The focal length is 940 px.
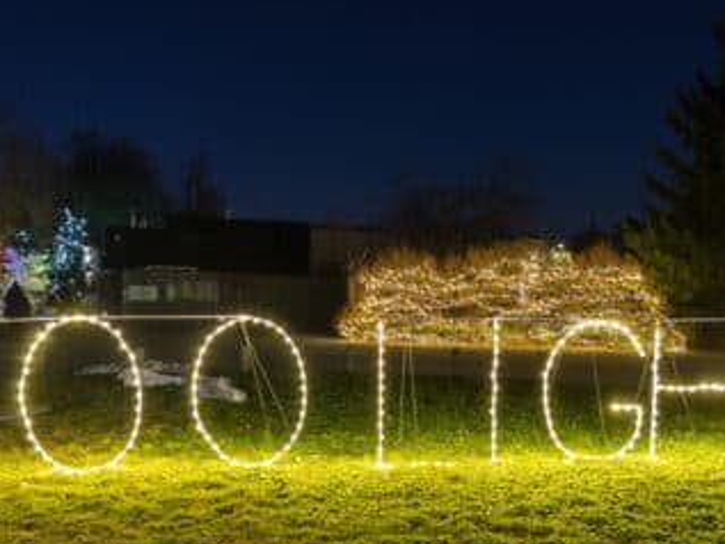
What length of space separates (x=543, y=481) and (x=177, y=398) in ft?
23.2

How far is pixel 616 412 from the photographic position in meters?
13.4

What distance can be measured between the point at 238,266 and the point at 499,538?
148 feet

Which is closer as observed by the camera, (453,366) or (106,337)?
(453,366)

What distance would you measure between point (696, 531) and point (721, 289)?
29912 mm

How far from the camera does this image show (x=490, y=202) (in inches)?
2098

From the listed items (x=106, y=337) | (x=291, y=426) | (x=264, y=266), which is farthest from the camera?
(x=264, y=266)

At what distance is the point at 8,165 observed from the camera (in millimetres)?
46978

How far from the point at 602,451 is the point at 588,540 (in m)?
4.19

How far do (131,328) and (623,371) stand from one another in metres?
26.9

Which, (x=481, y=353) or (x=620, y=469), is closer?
(x=620, y=469)

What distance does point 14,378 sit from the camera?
17248mm

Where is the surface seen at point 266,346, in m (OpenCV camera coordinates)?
(-2.83, 2.21, 27.68)

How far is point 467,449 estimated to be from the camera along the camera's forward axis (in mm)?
10569

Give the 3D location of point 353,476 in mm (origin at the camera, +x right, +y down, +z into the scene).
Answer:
(-88, 1957, 8843)

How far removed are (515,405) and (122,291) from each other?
40.9 m

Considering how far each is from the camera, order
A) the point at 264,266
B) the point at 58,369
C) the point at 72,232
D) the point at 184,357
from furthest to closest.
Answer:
the point at 72,232, the point at 264,266, the point at 184,357, the point at 58,369

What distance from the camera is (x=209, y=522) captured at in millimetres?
7154

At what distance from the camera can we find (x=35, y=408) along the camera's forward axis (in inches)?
526

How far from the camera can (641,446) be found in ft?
35.8

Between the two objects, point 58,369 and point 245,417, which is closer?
point 245,417

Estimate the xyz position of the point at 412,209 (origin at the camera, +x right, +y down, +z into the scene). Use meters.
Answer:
(2.90, -3.56, 54.08)

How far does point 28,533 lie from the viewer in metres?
6.86
